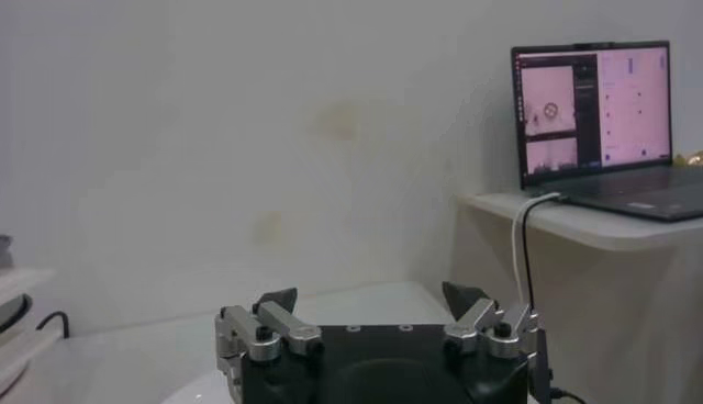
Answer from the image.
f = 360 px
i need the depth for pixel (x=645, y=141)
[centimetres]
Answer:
About 72.4 centimetres from the camera.
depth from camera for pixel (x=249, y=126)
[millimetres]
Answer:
Roughly 642 millimetres.
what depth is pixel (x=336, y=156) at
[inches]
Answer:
It's about 26.9 inches away.
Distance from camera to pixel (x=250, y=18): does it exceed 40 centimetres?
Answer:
Yes.
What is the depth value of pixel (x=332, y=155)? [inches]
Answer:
Depth: 26.9 inches.
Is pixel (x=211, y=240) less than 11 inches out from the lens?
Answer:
No.
